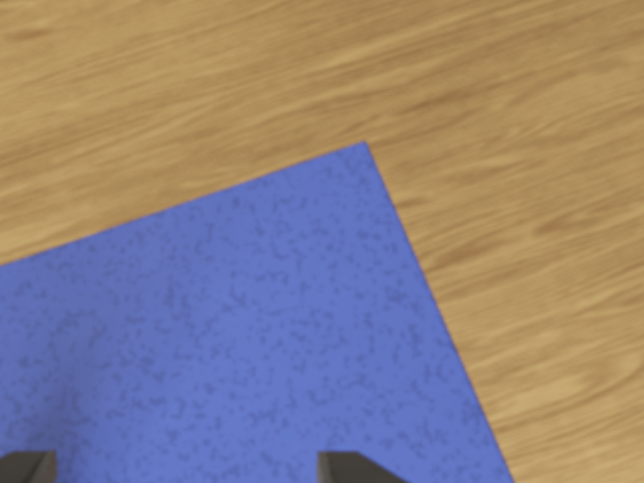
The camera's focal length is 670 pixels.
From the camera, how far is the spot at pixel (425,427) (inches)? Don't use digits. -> Sixteen inches
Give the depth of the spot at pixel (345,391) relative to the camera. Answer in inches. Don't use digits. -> Seventeen inches
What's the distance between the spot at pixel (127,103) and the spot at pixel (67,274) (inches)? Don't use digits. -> Thirty-three inches
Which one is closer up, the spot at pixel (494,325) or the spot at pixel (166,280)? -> The spot at pixel (166,280)
